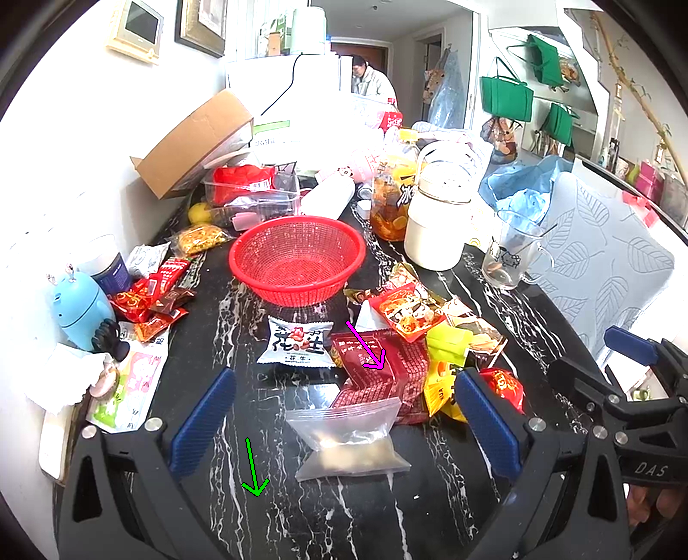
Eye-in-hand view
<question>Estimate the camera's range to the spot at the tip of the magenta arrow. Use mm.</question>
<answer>The camera sees the spot at the tip of the magenta arrow at a depth of 219 mm.</answer>
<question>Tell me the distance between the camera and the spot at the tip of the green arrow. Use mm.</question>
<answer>The distance from the camera to the spot at the tip of the green arrow is 163 mm.</answer>
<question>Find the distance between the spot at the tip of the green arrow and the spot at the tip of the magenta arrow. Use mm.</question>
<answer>The segment joining the spot at the tip of the green arrow and the spot at the tip of the magenta arrow has a length of 157 mm.</answer>
